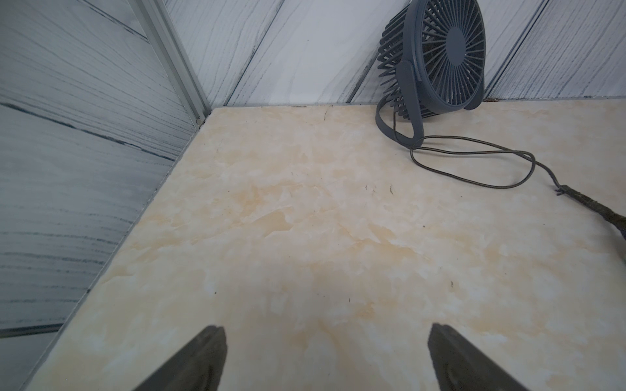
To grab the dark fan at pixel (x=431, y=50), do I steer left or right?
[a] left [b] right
b

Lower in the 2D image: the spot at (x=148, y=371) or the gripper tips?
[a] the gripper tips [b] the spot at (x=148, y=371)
b

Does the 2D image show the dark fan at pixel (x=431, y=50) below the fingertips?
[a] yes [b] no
b

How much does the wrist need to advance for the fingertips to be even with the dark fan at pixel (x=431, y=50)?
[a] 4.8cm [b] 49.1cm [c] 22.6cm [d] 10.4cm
c

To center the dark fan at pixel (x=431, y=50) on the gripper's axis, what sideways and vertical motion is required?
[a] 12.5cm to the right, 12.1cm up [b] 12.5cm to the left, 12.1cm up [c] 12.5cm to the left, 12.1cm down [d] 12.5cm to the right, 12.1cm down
a

